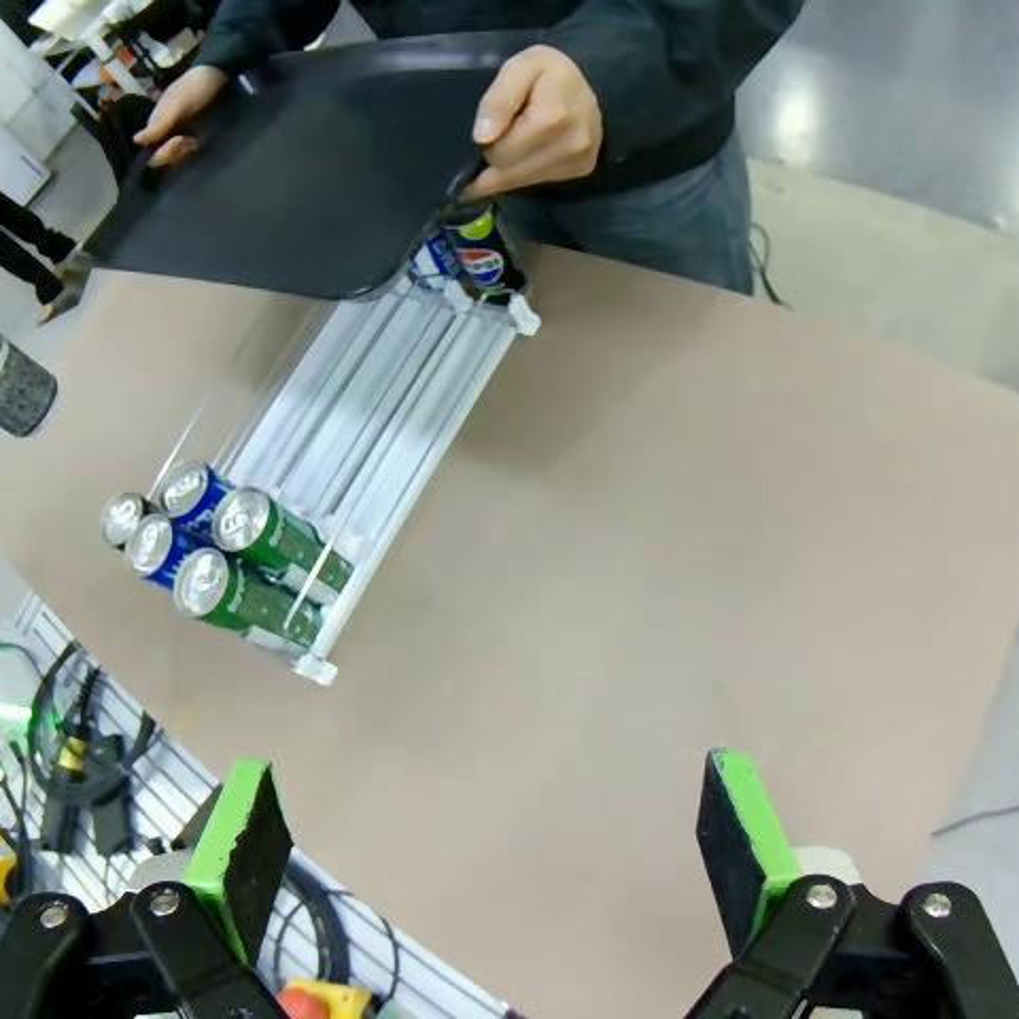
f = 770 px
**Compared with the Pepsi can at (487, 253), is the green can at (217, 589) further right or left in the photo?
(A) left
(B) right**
A

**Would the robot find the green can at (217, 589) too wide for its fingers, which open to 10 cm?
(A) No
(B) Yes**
A

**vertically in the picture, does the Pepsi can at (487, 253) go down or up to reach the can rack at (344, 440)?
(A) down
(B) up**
A

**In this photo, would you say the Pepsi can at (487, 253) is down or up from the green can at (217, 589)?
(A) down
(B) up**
B

